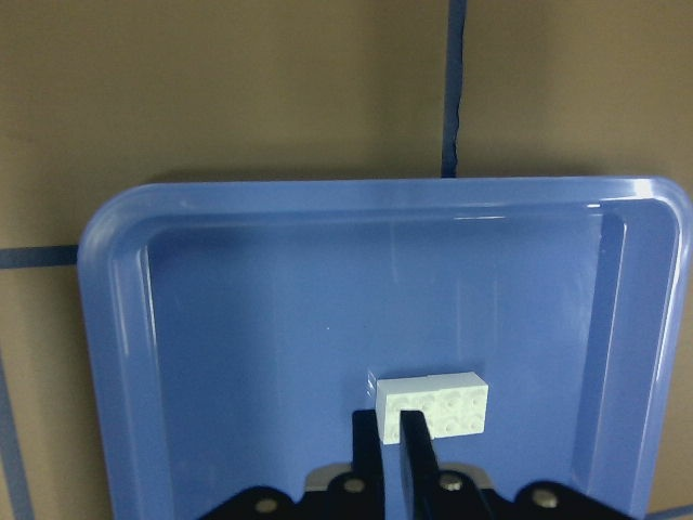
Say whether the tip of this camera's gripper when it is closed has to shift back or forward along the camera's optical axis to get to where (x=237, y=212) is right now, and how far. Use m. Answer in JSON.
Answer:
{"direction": "forward", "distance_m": 0.073}

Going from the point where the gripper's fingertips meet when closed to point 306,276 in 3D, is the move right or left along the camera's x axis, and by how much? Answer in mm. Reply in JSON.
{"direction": "left", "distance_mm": 36}

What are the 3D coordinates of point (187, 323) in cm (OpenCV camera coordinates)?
(-8.6, 3.3, 26.9)

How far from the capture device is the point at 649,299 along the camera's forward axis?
316 mm

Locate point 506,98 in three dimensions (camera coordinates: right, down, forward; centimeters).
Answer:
(8.8, -9.2, 28.2)

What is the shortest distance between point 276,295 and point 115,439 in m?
0.10

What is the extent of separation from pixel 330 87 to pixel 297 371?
0.16 meters

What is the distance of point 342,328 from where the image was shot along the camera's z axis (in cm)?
29.1

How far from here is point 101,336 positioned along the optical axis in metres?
0.23

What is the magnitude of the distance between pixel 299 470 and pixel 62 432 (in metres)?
0.13

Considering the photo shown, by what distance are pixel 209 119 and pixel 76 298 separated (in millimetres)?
112

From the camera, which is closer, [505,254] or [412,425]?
[412,425]

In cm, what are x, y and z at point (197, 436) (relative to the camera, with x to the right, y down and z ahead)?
(-8.6, 9.9, 28.5)

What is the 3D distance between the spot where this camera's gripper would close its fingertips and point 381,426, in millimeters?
144

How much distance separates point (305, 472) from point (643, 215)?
0.26 m

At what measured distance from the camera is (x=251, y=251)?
267 millimetres

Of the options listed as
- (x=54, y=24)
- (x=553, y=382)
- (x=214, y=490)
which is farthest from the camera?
(x=553, y=382)

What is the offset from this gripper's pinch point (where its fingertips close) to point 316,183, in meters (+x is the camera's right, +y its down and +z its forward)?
(-0.028, -0.095, 0.078)

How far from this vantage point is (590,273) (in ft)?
1.06

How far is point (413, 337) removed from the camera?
0.997 feet

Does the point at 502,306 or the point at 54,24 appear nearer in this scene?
the point at 54,24

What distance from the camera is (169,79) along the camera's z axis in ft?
0.79

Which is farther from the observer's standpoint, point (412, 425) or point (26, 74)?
point (26, 74)

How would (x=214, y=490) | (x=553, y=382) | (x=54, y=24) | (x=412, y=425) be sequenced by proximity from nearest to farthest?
1. (x=412, y=425)
2. (x=54, y=24)
3. (x=214, y=490)
4. (x=553, y=382)

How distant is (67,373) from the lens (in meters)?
0.26

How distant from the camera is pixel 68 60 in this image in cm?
22.7

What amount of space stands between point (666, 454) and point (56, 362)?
0.42 metres
